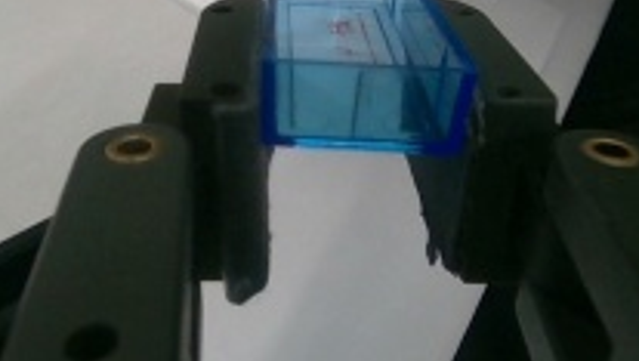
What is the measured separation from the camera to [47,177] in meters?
0.20

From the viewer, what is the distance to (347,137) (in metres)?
0.09

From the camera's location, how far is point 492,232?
94 mm

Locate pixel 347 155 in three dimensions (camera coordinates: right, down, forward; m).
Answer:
(0.009, -0.009, 0.229)

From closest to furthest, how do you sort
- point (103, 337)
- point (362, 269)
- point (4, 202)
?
point (103, 337) < point (4, 202) < point (362, 269)

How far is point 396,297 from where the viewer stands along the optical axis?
0.21m

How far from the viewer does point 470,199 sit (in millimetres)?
91

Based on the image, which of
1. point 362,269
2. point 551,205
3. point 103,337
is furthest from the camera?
point 362,269

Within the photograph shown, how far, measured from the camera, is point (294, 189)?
218mm

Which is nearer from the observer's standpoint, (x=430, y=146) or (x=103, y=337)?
(x=103, y=337)

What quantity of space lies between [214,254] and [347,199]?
0.13 meters

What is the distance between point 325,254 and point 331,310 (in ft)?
0.06

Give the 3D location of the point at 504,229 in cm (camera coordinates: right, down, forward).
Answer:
(2.5, 0.7, 9.4)

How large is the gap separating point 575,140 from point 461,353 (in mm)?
155

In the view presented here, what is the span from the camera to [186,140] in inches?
3.18

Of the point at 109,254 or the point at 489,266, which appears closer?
the point at 109,254

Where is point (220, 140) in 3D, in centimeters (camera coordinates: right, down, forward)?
(-1.3, -0.5, 8.4)

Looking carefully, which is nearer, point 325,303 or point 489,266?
point 489,266

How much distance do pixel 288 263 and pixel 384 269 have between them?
0.03 metres

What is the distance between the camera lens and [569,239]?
7.7 centimetres

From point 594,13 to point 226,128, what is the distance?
0.845 ft

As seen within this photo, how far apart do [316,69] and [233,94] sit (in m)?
0.01

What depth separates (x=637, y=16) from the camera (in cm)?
32.2
